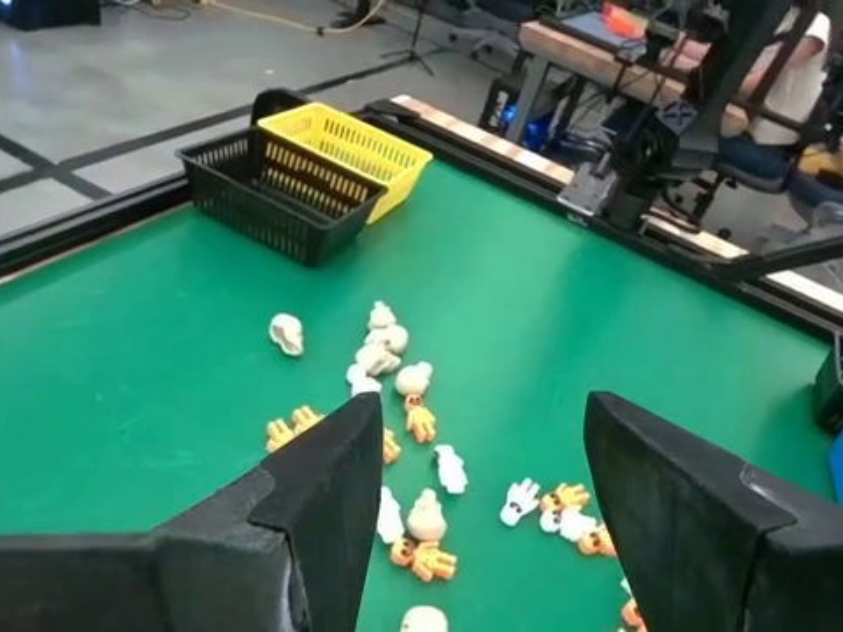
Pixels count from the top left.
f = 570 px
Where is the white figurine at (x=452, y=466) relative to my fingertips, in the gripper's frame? 1 mm to the right, then 151 mm down, then 207 mm forward
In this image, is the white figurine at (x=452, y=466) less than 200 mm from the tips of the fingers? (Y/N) N
